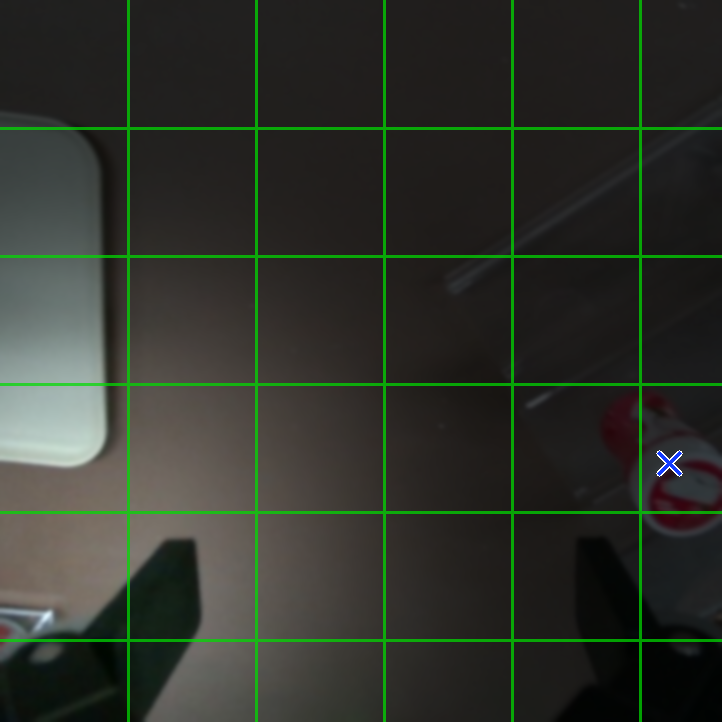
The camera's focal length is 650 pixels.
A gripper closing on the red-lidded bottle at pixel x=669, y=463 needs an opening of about fifty-two millimetres.
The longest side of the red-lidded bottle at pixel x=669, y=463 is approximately ninety-three millimetres.
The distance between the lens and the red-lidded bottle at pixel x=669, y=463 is three hundred thirty-nine millimetres.
